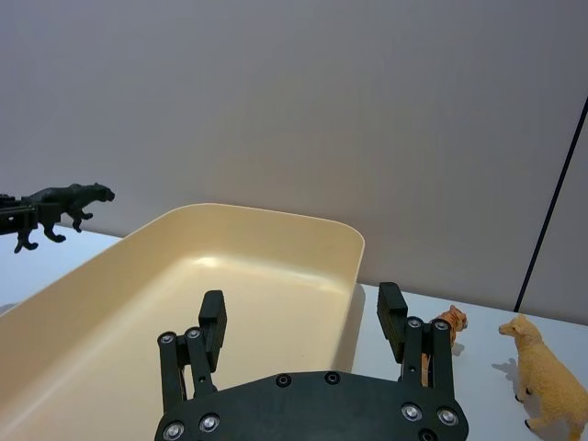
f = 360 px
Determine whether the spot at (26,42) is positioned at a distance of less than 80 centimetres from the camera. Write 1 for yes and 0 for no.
1
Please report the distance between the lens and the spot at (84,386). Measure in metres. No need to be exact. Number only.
0.32
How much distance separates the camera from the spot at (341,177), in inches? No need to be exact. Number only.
17
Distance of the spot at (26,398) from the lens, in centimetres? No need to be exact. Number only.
30
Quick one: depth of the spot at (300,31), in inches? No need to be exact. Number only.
14
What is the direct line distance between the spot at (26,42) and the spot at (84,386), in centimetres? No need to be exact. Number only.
42
